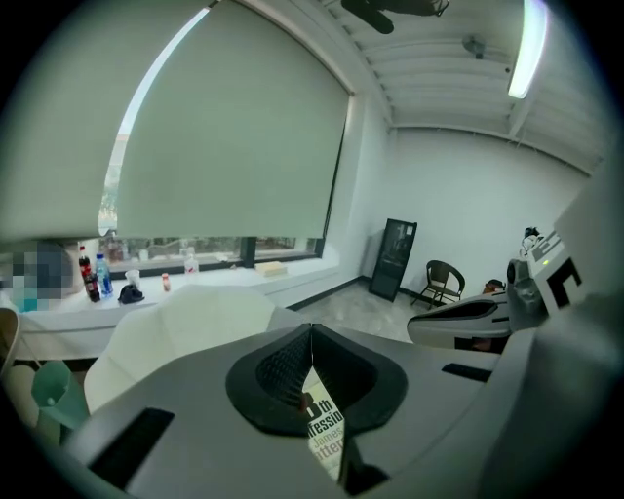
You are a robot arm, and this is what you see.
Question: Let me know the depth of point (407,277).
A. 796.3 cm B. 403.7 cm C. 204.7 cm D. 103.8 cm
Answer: C

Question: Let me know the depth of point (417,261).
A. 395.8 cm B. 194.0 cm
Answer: B

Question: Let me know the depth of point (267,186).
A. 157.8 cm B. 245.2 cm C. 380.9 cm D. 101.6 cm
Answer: D

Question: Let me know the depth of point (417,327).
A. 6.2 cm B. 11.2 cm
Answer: B

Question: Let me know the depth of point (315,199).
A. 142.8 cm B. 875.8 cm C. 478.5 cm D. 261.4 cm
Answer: A

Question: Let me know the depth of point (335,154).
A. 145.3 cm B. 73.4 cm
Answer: A

